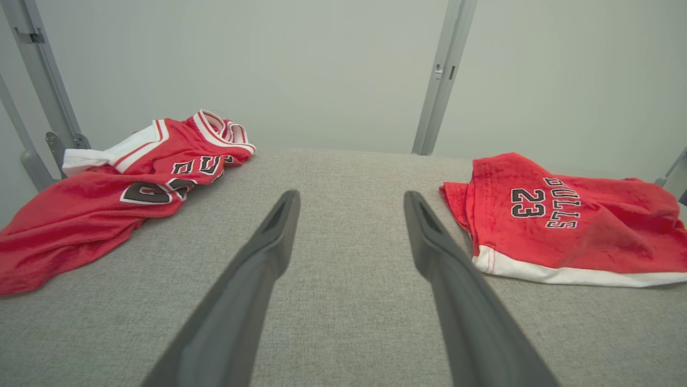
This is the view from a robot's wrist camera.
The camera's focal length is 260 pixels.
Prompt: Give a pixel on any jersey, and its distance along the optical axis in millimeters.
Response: [96, 209], 223 mm

